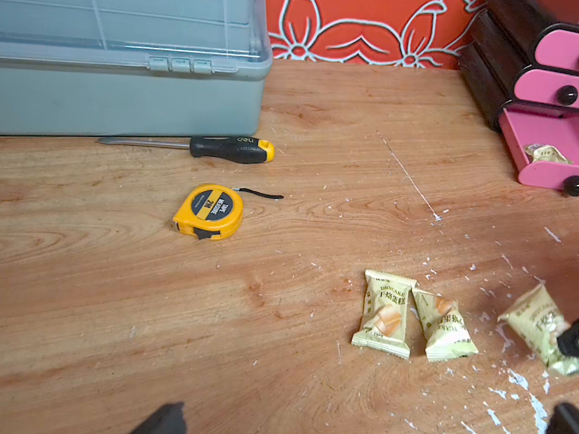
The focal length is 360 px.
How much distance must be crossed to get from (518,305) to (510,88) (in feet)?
1.244

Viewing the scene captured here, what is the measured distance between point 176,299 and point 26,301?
113 mm

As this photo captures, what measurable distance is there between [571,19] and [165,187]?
1.939ft

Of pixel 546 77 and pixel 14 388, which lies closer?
pixel 14 388

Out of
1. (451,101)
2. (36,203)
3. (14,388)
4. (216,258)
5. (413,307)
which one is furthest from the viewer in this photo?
(451,101)

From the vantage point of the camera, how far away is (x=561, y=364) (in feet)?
0.920

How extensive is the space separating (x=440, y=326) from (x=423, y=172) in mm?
243

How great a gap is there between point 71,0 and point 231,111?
0.164 m

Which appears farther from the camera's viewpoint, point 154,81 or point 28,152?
point 28,152

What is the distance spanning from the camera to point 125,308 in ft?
1.143

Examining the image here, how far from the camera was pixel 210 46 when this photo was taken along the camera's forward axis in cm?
40.2

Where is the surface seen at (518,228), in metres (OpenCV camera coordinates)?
(0.309, 0.014, 0.441)

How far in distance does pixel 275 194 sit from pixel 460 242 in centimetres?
23.2

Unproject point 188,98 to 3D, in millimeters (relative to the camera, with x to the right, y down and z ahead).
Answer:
(-107, -125, 436)

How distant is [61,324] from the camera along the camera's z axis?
1.107ft

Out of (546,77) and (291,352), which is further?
(546,77)

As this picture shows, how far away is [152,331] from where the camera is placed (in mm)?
337

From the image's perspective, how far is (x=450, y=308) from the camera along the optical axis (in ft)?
1.072

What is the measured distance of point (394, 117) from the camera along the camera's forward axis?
572 mm

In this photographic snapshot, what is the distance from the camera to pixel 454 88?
0.653 m

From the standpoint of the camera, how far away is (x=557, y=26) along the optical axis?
452mm

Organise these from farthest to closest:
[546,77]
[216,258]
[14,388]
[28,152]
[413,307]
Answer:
1. [546,77]
2. [28,152]
3. [216,258]
4. [413,307]
5. [14,388]

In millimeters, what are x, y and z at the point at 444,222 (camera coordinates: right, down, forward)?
(200, 6, 438)
